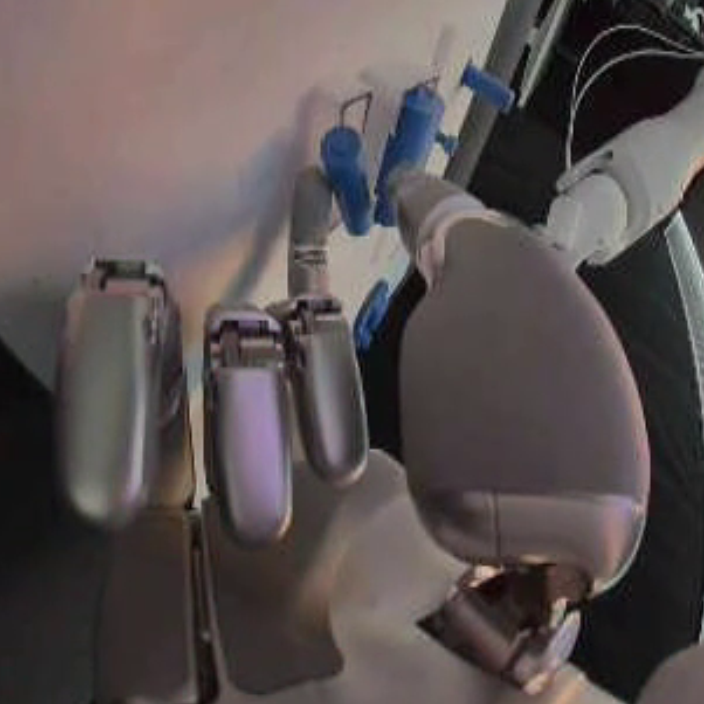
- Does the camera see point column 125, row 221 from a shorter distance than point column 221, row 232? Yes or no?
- yes
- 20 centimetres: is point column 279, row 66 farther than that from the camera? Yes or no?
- no
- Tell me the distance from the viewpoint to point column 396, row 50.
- about 11.8 centimetres
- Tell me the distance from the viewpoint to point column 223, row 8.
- about 5.2 centimetres
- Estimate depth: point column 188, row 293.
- about 10.1 centimetres
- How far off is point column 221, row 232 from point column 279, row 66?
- about 4.9 centimetres
